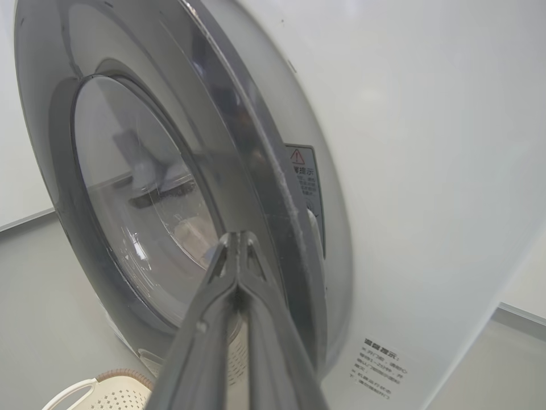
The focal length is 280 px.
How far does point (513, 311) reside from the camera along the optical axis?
74.2 cm

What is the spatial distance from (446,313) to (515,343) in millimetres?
895

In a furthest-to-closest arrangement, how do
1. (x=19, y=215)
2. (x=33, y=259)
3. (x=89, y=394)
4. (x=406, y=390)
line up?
(x=19, y=215)
(x=33, y=259)
(x=89, y=394)
(x=406, y=390)

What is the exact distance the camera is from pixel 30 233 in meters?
0.93

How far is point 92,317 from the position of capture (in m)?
0.69

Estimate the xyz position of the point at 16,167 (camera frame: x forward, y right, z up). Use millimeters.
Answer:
(910, -934, 136)

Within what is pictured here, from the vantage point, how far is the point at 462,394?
653 mm

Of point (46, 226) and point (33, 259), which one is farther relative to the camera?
point (46, 226)

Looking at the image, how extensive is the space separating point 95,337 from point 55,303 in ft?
0.60

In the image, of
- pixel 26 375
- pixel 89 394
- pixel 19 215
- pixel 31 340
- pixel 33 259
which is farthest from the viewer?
pixel 19 215

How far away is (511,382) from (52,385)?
3.388 feet

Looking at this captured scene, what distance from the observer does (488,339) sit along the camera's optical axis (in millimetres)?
789

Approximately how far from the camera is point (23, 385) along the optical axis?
52.0 centimetres

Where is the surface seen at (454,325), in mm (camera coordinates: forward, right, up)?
(137, 83, -55)

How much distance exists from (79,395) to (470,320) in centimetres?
56.4

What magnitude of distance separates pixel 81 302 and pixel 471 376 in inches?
39.37

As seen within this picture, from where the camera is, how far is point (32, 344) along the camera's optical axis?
0.60m

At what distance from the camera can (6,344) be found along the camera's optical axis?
1.916 ft

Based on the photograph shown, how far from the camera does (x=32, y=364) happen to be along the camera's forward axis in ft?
1.84

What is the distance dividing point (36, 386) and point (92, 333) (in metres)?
0.15

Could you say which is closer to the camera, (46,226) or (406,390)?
(406,390)

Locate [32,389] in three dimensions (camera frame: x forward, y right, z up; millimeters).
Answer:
(518, -502, -387)

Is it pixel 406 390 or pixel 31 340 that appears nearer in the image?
pixel 406 390
